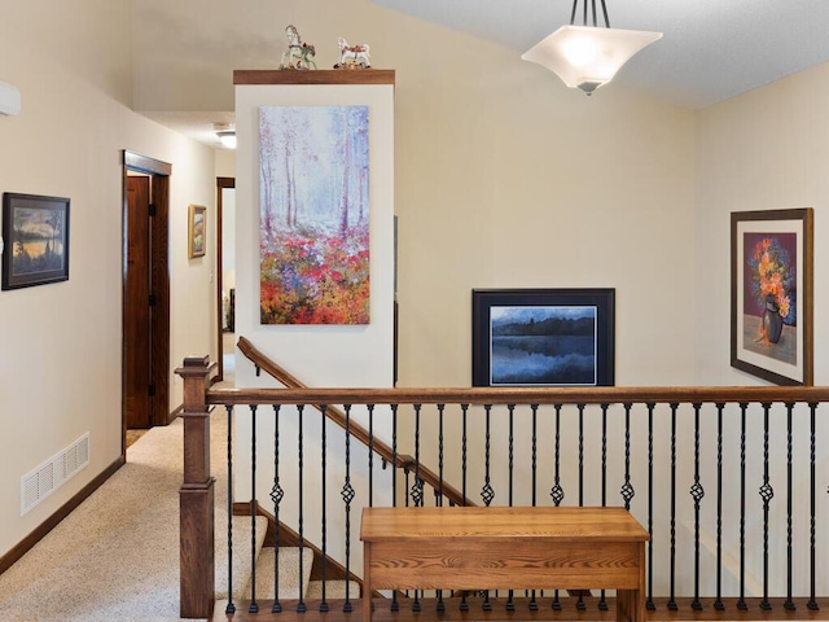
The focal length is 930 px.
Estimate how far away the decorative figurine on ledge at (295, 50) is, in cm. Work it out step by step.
Edge pixels: (293, 24), (293, 69)
True size ≈ 23.4 cm
Size in pixels = 69 - 24 = 45 px
Depth = focal length × true size / size in pixels = 930 × 23.4 / 45 = 483.6 cm
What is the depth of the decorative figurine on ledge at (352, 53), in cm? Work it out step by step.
Edge pixels: (333, 66), (371, 66)
True size ≈ 19.8 cm
Size in pixels = 371 - 333 = 38 px
Depth = focal length × true size / size in pixels = 930 × 19.8 / 38 = 484.6 cm
